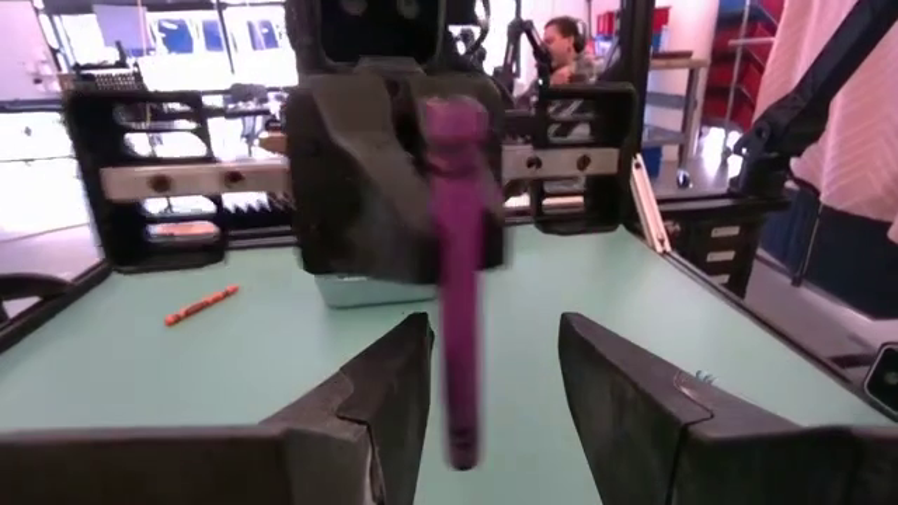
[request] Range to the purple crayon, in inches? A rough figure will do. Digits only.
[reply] 3
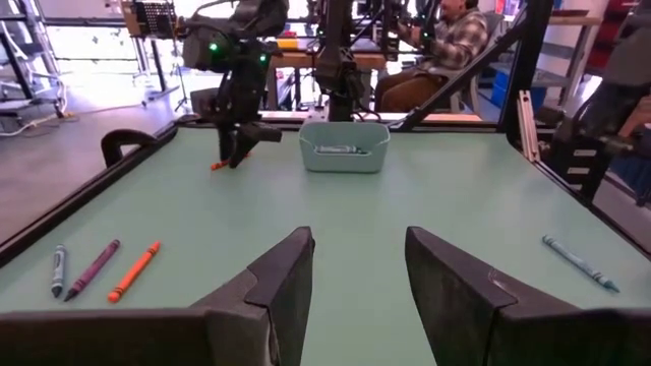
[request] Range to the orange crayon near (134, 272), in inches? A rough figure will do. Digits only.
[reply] 13
